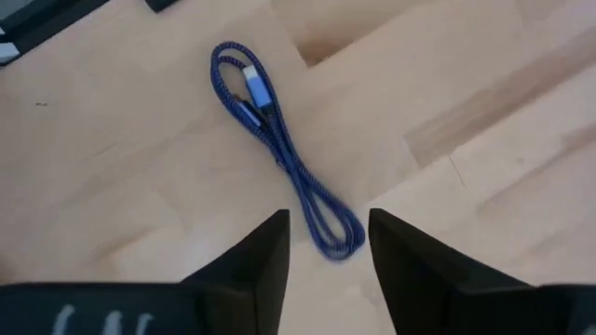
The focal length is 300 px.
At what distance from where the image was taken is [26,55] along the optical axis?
171 millimetres

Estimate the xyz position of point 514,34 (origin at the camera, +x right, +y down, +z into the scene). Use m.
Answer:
(0.140, -0.086, 0.192)

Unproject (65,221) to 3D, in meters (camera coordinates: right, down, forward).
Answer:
(-0.146, 0.033, 0.187)

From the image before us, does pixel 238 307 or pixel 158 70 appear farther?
pixel 158 70

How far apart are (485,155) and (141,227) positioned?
23.3cm

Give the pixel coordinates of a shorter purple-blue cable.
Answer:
[278, 148]

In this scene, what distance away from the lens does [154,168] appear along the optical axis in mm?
187

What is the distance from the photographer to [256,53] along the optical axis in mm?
181

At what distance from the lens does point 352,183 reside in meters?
0.199

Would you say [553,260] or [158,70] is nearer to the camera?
[158,70]

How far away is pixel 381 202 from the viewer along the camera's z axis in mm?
203

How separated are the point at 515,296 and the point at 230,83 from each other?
0.172m

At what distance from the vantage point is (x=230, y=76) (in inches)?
7.15

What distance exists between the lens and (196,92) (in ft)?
0.596

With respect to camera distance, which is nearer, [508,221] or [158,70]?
[158,70]

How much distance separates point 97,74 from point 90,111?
2.2cm

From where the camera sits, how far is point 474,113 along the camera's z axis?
198 millimetres

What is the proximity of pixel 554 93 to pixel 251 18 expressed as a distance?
8.09 inches
